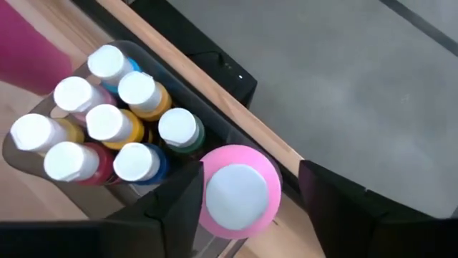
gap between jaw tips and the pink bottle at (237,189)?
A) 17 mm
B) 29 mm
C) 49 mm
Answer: A
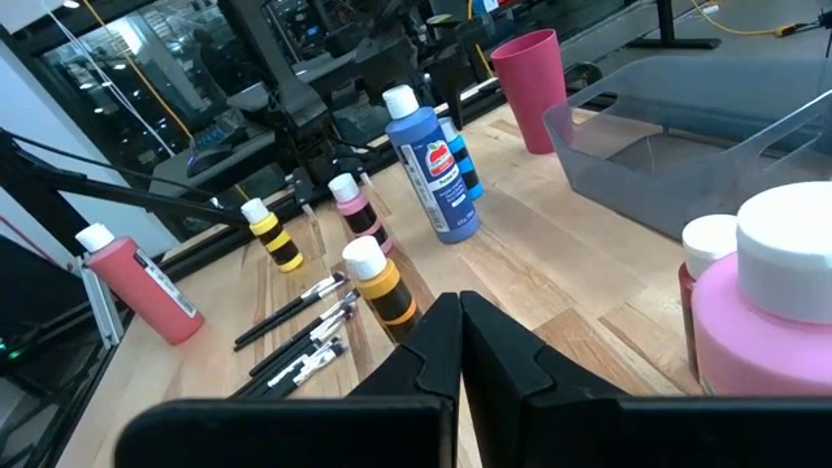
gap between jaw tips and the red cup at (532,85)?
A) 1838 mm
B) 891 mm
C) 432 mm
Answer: C
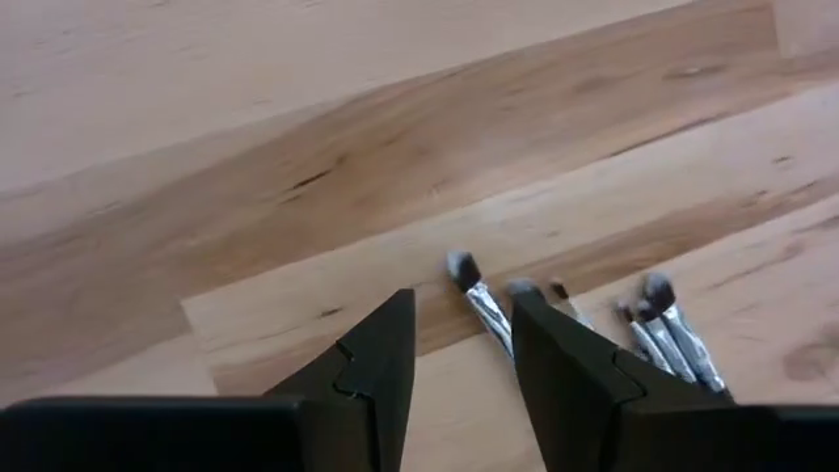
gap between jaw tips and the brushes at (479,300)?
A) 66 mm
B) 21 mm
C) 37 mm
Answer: C
